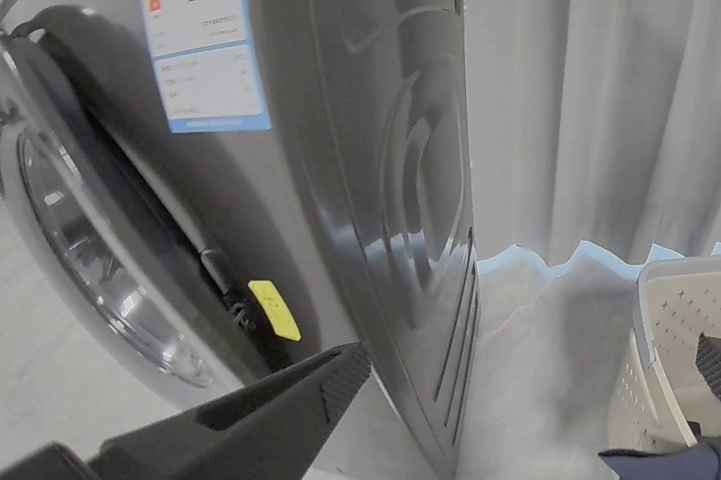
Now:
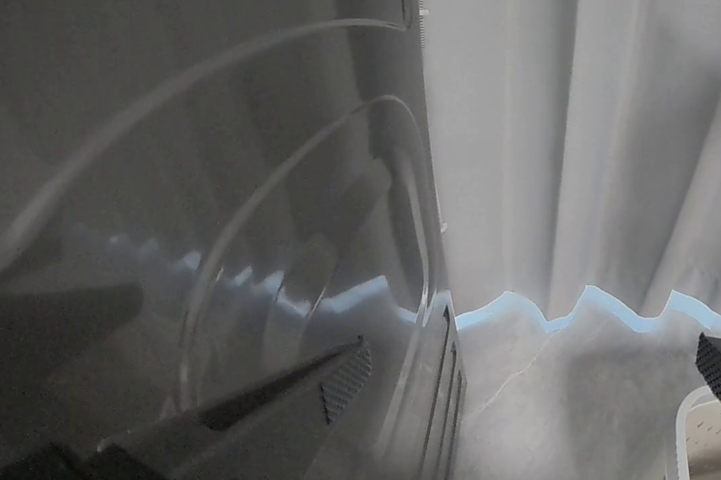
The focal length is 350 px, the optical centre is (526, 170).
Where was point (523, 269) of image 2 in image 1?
[528, 220]
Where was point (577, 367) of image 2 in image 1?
[574, 303]
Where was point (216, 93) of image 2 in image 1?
[404, 29]
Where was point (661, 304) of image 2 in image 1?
[645, 254]
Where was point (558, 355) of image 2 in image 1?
[557, 294]
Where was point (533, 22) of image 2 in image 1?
[536, 17]
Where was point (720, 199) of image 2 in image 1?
[690, 160]
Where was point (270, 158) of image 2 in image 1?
[414, 66]
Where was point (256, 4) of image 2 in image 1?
out of view
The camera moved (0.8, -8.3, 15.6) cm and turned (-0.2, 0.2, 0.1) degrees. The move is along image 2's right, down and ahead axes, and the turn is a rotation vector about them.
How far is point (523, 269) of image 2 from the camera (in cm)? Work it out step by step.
In image 1: (528, 220)
Lens distortion: small
With the camera's turn undone = (528, 220) rotated by (0.2, -0.2, -0.1) degrees = (527, 219)
Parallax in y = 219 − 269 = -50 px
Pixels from centre = 219 − 170 = 49 px
Depth = (focal length × move down − pixels from centre × move ahead) ÷ parallax = (350 × (-8.3) − 49 × 15.6) ÷ (-50) = (-2905 − 764.4) ÷ (-50) = -3669.4 ÷ (-50) = 73.4 cm
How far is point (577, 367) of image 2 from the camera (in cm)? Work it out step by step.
In image 1: (574, 303)
Lens distortion: too large to triangulate
Depth ≈ 64.3 cm
